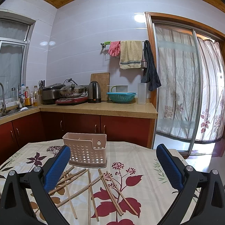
<question>How far off is the pale pink perforated utensil holder located at column 87, row 149 from whoever took this picture?
(A) 289mm
(B) 406mm</question>
<answer>(B) 406mm</answer>
<question>Tell me the distance from the viewpoint to the spot at column 129, row 93.
(A) 154mm
(B) 1001mm
(C) 536mm
(D) 287mm</question>
<answer>(B) 1001mm</answer>
<question>What depth would a depth sensor at the camera report for the spot at column 57, row 50?
(A) 1403mm
(B) 2114mm</question>
<answer>(A) 1403mm</answer>
<question>Please report the distance between the lens and the spot at column 39, row 44.
(A) 1224mm
(B) 2520mm
(C) 595mm</question>
<answer>(A) 1224mm</answer>
